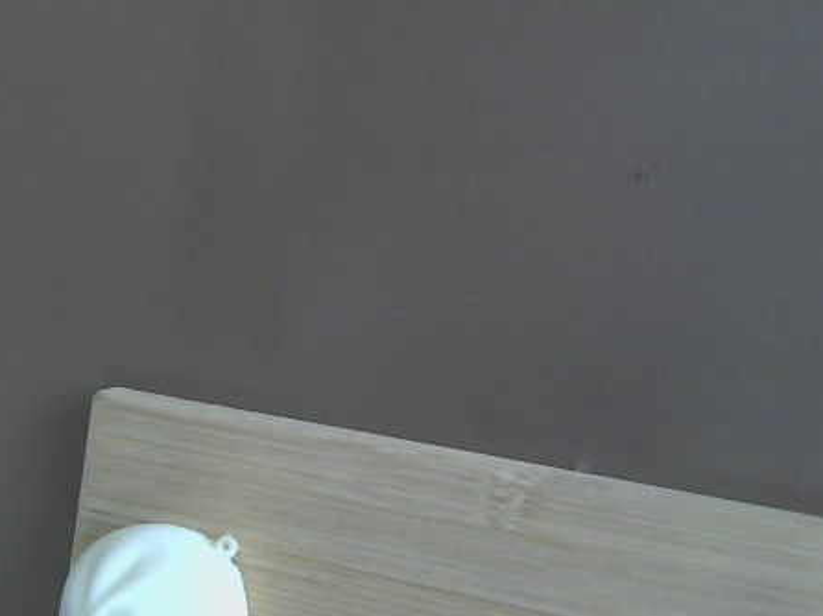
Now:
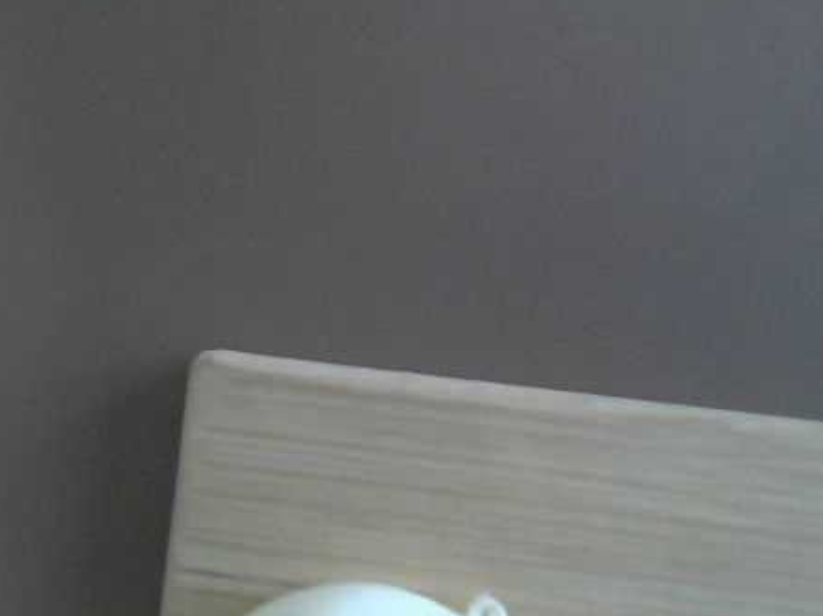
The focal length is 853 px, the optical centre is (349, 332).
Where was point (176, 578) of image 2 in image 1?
[82, 513]
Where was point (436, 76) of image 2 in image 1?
[241, 230]
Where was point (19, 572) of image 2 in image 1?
[15, 504]
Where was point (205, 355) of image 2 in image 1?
[101, 391]
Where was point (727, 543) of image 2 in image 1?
[369, 515]
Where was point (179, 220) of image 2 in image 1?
[100, 310]
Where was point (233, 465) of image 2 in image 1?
[111, 454]
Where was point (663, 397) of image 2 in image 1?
[363, 427]
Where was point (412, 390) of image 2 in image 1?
[205, 418]
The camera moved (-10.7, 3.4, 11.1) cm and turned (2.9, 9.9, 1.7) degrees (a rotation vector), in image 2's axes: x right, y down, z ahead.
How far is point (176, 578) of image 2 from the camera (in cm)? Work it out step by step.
Same point in image 1: (82, 513)
Lens distortion: small
Corrected for the turn = (82, 513) rotated by (-2.9, -9.9, -1.7) degrees = (-89, 585)
Parallax in x = -89 - 176 = -265 px
Pixels from centre = -89 - 349 = -438 px
Depth = (focal length * move right - pixels from centre * move ahead) / parallax = (853 * (-10.7) - (-438) * 11.1) / (-265) = (-9127.1 - (-4861.8)) / (-265) = -4265.3 / (-265) = 16.1 cm
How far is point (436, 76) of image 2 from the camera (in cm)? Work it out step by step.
Same point in image 1: (241, 230)
Lens distortion: small
Corrected for the turn = (241, 230) rotated by (-2.9, -9.9, -1.7) degrees = (85, 276)
Parallax in x = 85 - 436 = -351 px
Pixels from centre = 85 - 349 = -264 px
Depth = (focal length * move right - pixels from centre * move ahead) / parallax = (853 * (-10.7) - (-264) * 11.1) / (-351) = (-9127.1 - (-2930.4)) / (-351) = -6196.7 / (-351) = 17.7 cm
